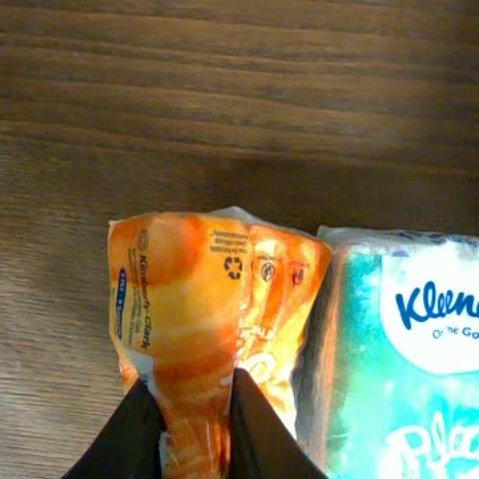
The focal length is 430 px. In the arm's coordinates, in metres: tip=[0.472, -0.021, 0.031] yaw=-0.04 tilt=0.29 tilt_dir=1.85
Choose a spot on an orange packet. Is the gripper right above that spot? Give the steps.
Orange packet: at (204, 300)
Spot straight below the gripper: (193, 393)
Gap right in the image: about 0.003 m
Gap up in the image: about 0.026 m
Image right, in the arm's axes = (cos(yaw), sin(yaw)) = (cos(-0.04), sin(-0.04)) = (0.999, -0.040)
Image up, in the arm's axes = (-sin(yaw), cos(yaw)) = (0.040, 0.999)
Move = gap right * image right + gap up * image up = 0.003 * (0.999, -0.040) + 0.026 * (0.040, 0.999) = (0.004, 0.026) m
Goal = tip + move = (0.472, -0.021) + (0.004, 0.026) = (0.476, 0.005) m
Distance to move = sqrt(0.004^2 + 0.026^2) = 0.026 m
Lined up (within 0.02 m)? 0.026 >= 0.02, so no
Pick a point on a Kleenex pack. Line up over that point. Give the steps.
Kleenex pack: at (443, 347)
Spot straight below the gripper: (193, 393)
Gap right in the image: about 0.057 m
Gap up in the image: about 0.009 m
Image right, in the arm's axes = (cos(yaw), sin(yaw)) = (cos(-0.04), sin(-0.04)) = (0.999, -0.040)
Image up, in the arm's axes = (-sin(yaw), cos(yaw)) = (0.040, 0.999)
Move = gap right * image right + gap up * image up = 0.057 * (0.999, -0.040) + 0.009 * (0.040, 0.999) = (0.057, 0.007) m
Goal = tip + move = (0.472, -0.021) + (0.057, 0.007) = (0.529, -0.014) m
Distance to move = sqrt(0.057^2 + 0.007^2) = 0.057 m
Lined up to begin with (within 0.02 m)? 0.057 >= 0.02, so no
